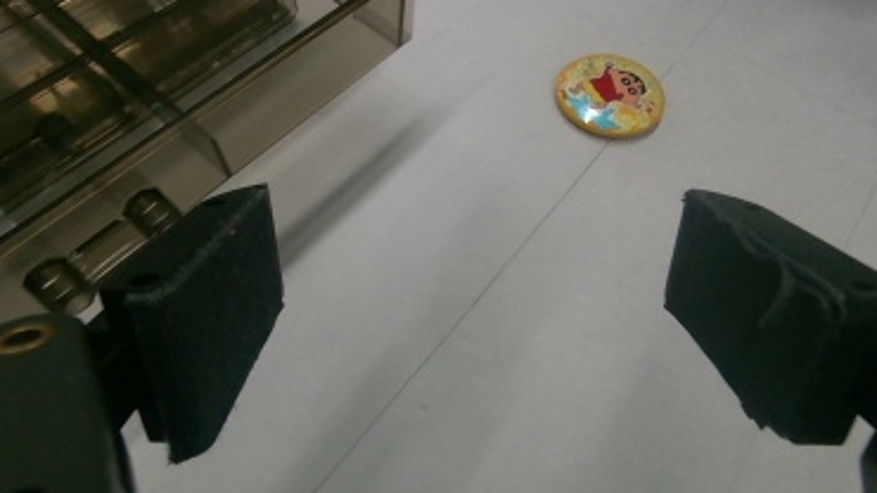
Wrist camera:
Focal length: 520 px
the round cartoon badge est. width - 0.042 metres
